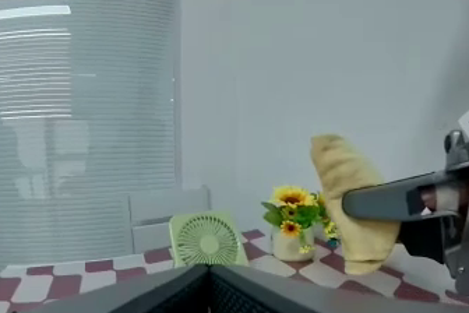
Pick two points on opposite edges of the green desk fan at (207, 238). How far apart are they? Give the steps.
Actual span ≈ 12.7 cm
Opposite edges: (170, 238), (239, 238)
Span in pixels = 239 - 170 = 69 px
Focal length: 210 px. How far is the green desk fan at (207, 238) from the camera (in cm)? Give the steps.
Depth = focal length × actual span / span in pixels = 210 × 12.7 / 69 = 38.7 cm
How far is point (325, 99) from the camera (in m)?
0.508
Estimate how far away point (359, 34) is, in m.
0.390
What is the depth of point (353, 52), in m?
0.413
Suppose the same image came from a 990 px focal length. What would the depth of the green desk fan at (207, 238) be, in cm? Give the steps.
Depth = focal length × actual span / span in pixels = 990 × 12.7 / 69 = 182.2 cm
